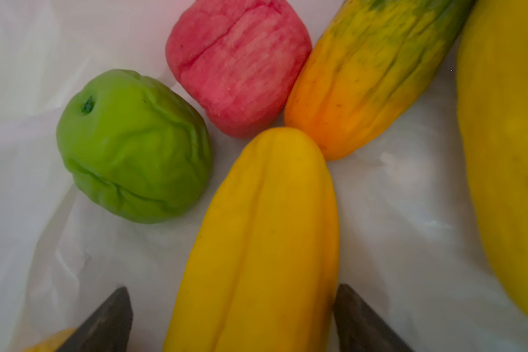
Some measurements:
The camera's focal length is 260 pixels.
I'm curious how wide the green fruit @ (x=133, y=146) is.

8.0cm

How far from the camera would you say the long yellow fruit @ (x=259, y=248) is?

8.4cm

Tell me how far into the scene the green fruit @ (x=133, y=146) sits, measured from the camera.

11.5cm

